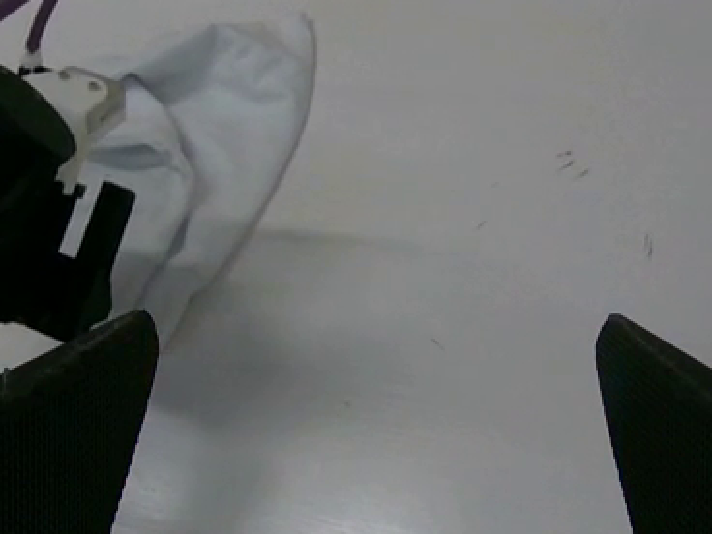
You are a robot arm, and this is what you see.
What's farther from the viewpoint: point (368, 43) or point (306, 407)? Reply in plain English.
It's point (368, 43).
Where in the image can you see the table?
(639, 62)
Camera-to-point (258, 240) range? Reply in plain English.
Approximately 58.7 cm.
